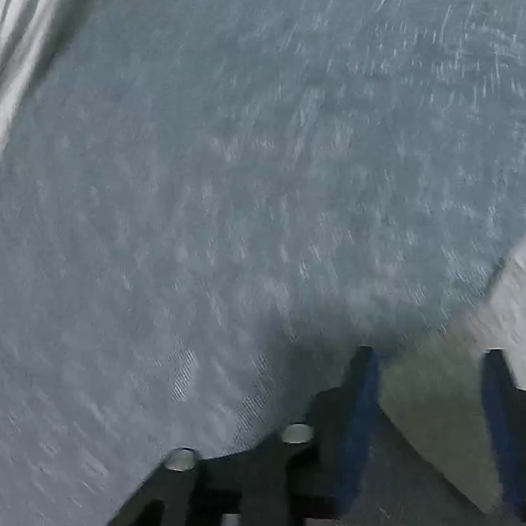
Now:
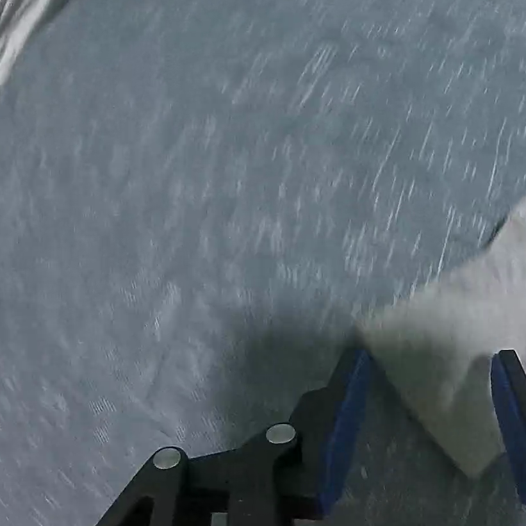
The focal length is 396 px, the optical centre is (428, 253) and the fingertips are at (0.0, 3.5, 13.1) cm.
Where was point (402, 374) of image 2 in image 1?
[411, 425]
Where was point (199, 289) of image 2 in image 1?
[215, 355]
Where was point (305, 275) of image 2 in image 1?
[313, 337]
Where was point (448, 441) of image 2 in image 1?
[461, 482]
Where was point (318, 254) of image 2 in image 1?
[324, 314]
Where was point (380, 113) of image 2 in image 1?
[373, 158]
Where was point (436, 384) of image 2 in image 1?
[445, 433]
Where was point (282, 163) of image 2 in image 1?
[281, 223]
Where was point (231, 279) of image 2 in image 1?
[244, 345]
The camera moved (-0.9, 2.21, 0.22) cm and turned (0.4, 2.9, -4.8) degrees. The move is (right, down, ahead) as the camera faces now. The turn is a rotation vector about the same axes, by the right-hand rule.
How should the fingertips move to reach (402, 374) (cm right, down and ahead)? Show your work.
In image 1: (411, 425)
Lens distortion: too large to triangulate
Estimated depth ≈ 14.6 cm
Right of the camera = (x - centre x) · depth / focal length = (402 - 428) · 14.6 / 396 = -1.0 cm
Down from the camera = (y - centre y) · depth / focal length = (374 - 253) · 14.6 / 396 = 4.5 cm
Offset = (right, down, depth) - fingertips = (-1.0, 4.5, 14.6) - (0.0, 3.5, 13.1) = (-1.0, 1.0, 1.5) cm
Between the fingers? maybe
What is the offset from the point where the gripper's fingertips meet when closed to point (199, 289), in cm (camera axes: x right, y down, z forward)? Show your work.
In image 1: (215, 355)
Lens distortion: too large to triangulate
Estimated depth ≈ 14.3 cm
Right of the camera ≈ -9.4 cm
Down from the camera ≈ 1.5 cm
Offset = (right, down, depth) - fingertips = (-9.4, 1.5, 14.3) - (0.0, 3.5, 13.1) = (-9.4, -2.0, 1.2) cm
Between the fingers? no
